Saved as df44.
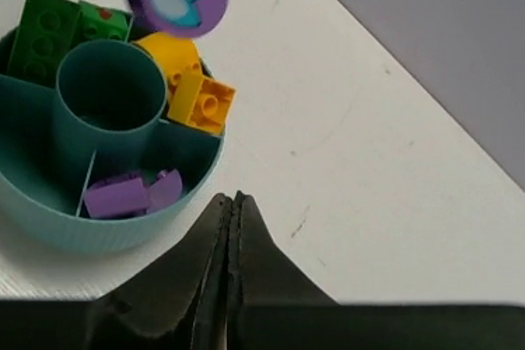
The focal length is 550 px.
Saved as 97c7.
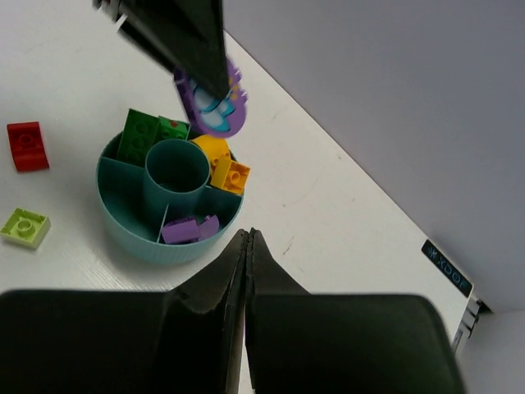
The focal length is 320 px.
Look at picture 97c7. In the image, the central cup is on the left.
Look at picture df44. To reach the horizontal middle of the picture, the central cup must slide right.
